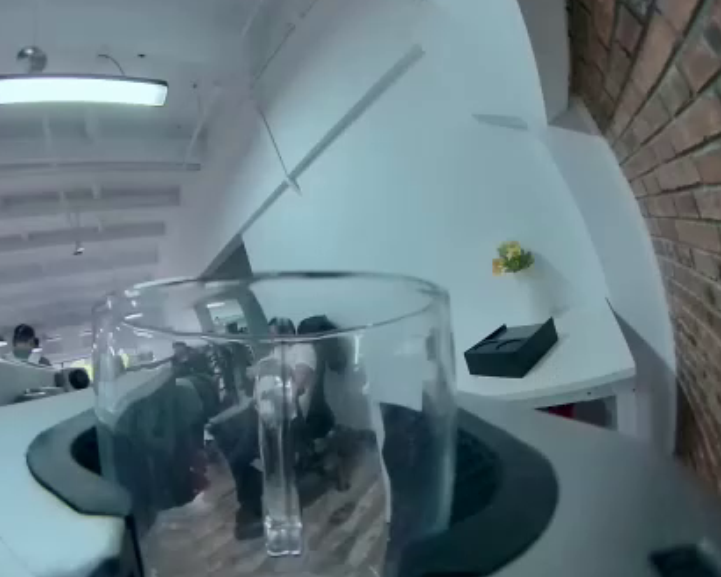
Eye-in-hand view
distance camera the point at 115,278 12.6 feet.
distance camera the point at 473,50 2.8 feet.
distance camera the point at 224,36 4.4 feet.
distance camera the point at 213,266 10.7 feet.
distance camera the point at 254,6 4.1 feet.
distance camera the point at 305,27 4.4 feet.
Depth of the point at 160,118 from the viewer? 6.3 feet.
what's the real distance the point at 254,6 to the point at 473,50 5.8 feet.
